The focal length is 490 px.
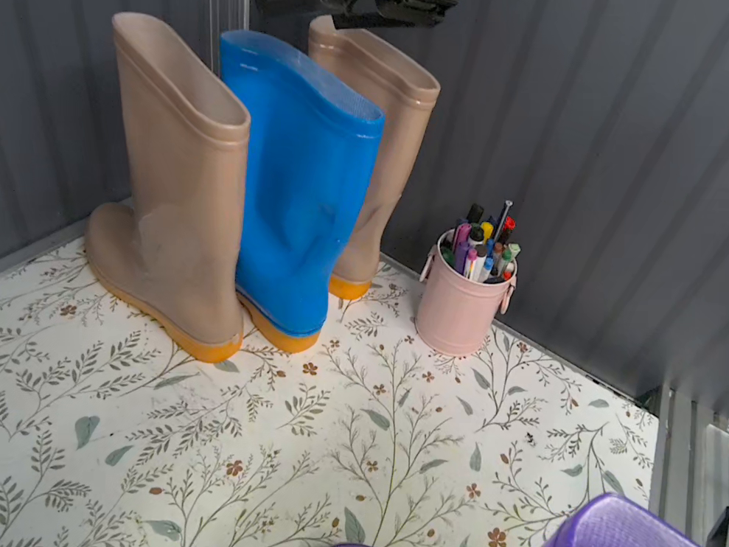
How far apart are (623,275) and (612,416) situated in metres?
0.164

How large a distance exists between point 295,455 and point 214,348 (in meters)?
0.134

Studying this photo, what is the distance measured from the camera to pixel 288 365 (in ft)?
1.802

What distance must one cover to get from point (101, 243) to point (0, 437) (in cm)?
20.8

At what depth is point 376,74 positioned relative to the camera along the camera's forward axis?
0.483 metres

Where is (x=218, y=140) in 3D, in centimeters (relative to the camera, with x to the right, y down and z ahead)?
(-9.6, -8.3, 35.2)

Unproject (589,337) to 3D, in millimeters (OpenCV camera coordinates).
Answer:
(313, 83, 654)

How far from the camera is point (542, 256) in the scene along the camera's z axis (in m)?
0.635

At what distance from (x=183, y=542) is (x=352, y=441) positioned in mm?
168

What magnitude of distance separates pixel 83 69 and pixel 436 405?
20.80 inches

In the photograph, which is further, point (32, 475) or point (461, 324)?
point (461, 324)

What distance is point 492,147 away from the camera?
604 millimetres

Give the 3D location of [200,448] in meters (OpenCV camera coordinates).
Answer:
(-0.147, 0.152, 0.465)

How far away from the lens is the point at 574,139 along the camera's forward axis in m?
0.546

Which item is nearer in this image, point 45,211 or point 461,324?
point 461,324

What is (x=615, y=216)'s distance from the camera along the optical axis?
1.836 feet

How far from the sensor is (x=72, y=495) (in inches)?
16.42

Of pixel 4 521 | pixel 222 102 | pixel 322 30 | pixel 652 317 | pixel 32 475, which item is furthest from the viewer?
pixel 652 317

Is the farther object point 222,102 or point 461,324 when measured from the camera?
point 461,324

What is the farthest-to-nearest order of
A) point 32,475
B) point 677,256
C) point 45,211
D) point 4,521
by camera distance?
1. point 45,211
2. point 677,256
3. point 32,475
4. point 4,521

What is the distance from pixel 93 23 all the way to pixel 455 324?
50.5 cm

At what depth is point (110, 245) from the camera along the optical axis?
567 mm

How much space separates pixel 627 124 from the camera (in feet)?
1.674
